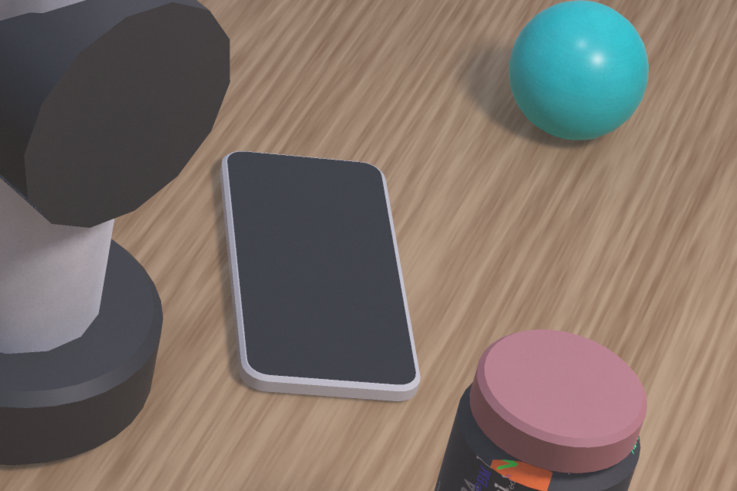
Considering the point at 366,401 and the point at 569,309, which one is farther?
the point at 569,309

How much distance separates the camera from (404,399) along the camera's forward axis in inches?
39.36

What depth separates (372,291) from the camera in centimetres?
103.8

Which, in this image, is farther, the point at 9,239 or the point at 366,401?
the point at 366,401

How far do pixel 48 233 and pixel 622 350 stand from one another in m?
0.263

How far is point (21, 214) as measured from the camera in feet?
2.921

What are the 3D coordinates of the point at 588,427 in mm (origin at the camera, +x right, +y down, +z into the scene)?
(69, 57, 831)

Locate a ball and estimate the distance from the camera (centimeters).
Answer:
(578,70), 111.9 centimeters

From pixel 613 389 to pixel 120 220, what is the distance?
0.913 feet

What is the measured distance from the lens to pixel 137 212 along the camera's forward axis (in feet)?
3.483

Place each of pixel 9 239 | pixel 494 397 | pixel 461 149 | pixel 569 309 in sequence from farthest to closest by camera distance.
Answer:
pixel 461 149 → pixel 569 309 → pixel 9 239 → pixel 494 397

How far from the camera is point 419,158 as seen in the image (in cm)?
112.8

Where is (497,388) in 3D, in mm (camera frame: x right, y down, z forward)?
(41, 45, 837)

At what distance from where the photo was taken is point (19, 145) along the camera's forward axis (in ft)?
2.749

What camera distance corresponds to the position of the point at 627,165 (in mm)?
1153

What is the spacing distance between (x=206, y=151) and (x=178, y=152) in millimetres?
209

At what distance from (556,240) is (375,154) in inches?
3.42

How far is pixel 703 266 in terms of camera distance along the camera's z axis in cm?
110.6
